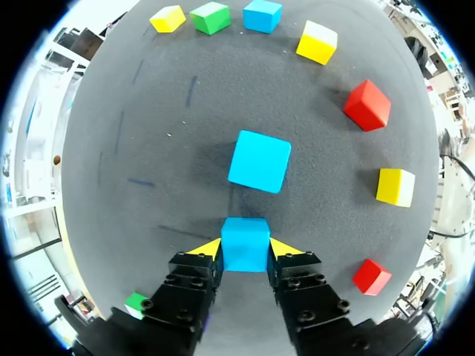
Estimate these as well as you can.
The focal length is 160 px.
Input: Edge to edge, how wide is the loose blue cube at x=259, y=160 in m?
Output: about 0.030 metres
